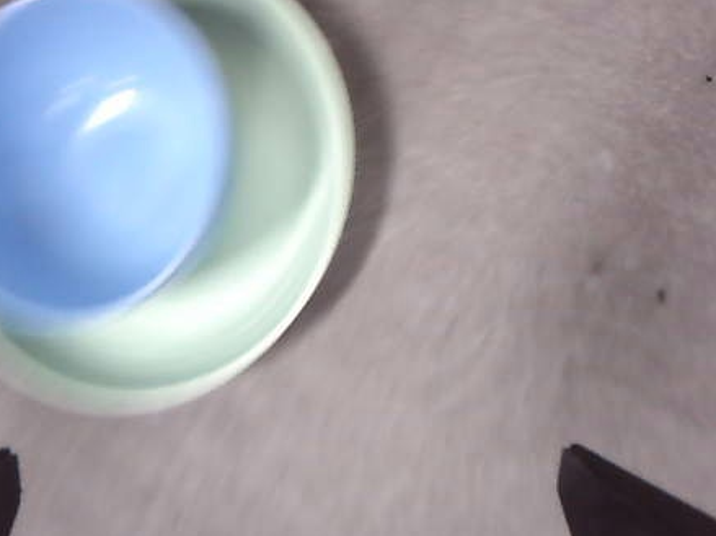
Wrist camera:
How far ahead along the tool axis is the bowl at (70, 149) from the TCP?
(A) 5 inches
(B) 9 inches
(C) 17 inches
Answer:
B
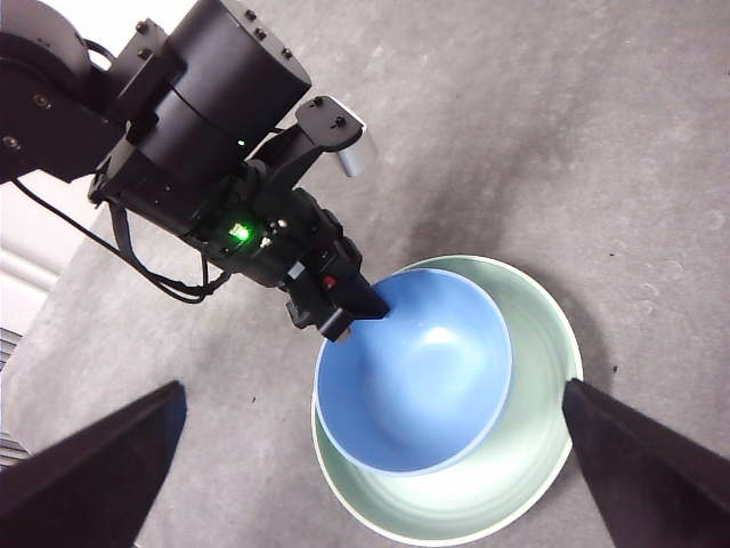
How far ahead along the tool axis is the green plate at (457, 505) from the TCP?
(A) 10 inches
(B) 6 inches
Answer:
B
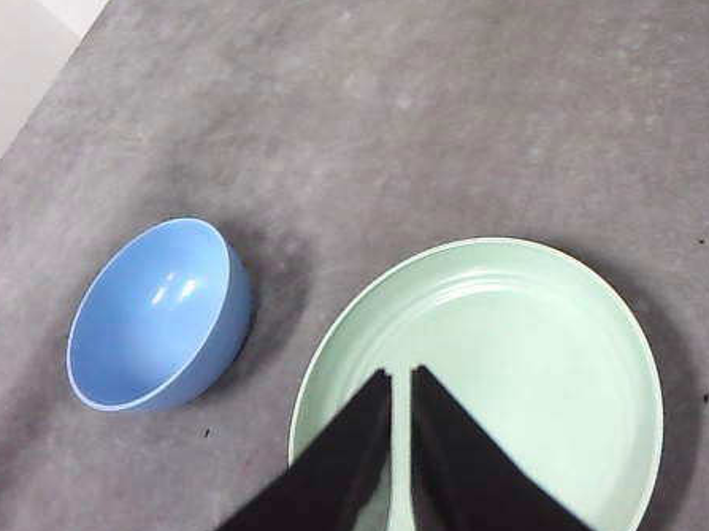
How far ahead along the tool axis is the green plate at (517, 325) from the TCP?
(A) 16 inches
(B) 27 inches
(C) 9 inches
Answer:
C
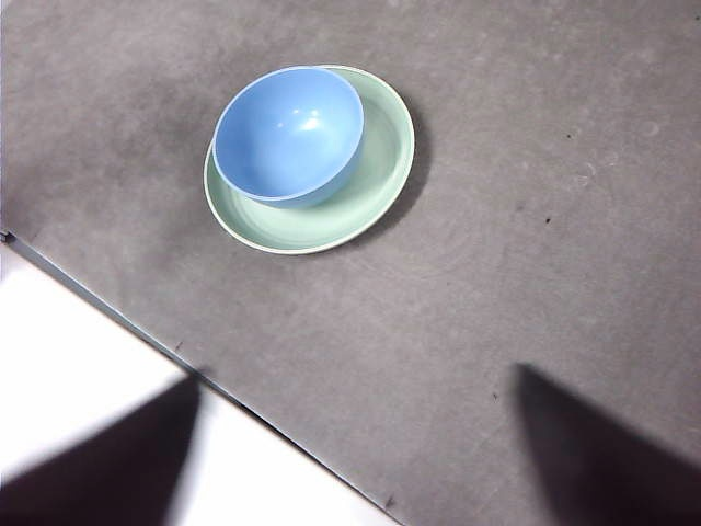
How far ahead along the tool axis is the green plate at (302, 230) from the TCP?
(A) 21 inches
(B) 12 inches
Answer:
B
